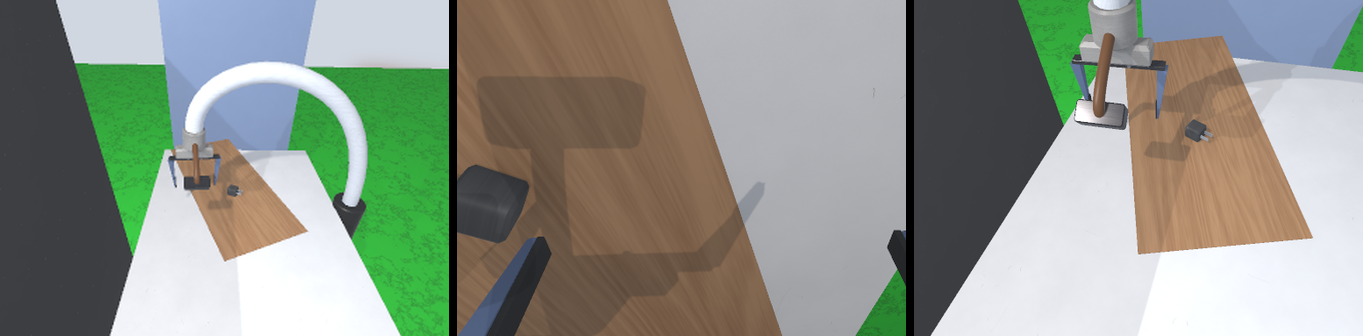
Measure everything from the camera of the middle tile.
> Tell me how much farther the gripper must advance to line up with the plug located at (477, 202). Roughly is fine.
5 centimetres
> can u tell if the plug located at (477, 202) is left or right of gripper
left
